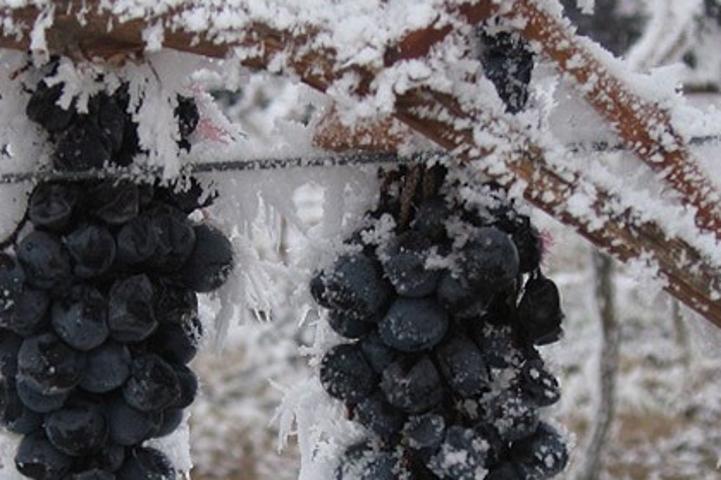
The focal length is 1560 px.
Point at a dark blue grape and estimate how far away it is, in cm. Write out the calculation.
Position in the image: (479, 272)
Edges: (451, 310), (508, 236)
Size in pixels = √((508 − 451)² + (310 − 236)²) = 93 px
Actual size ≈ 2.5 cm
Distance = focal length × actual size / size in pixels = 1560 × 2.5 / 93 = 41.9 cm
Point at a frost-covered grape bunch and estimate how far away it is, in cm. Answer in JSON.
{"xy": [439, 410], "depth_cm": 43.9}
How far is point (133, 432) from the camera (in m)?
0.451
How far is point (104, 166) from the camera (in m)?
0.431
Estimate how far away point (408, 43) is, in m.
0.401
